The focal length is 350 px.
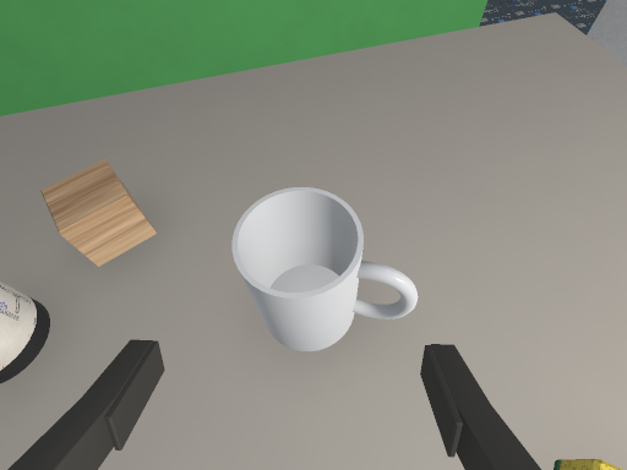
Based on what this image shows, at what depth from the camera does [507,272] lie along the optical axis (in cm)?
27.9

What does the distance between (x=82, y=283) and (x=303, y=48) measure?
0.523 meters

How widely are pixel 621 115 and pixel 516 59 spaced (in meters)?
0.134

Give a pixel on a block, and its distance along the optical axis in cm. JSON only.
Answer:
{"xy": [97, 213], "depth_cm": 26.6}

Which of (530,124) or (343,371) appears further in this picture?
(530,124)

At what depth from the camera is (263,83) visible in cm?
43.4

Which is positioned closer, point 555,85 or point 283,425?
point 283,425

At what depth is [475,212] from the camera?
1.026ft

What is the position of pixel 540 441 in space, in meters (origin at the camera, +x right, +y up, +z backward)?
(0.140, -0.127, -0.217)

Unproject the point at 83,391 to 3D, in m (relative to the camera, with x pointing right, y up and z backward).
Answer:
(-0.161, -0.109, -0.246)

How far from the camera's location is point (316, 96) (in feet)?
1.363

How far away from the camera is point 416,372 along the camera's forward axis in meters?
0.242

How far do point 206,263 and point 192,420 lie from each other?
11.8cm

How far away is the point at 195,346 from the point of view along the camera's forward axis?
0.851ft

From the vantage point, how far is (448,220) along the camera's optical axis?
309mm

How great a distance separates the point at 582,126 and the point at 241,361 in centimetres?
40.3

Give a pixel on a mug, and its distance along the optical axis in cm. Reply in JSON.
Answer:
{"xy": [310, 258], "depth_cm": 28.0}

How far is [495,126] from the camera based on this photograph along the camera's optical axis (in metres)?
0.371

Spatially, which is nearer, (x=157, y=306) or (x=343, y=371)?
(x=343, y=371)
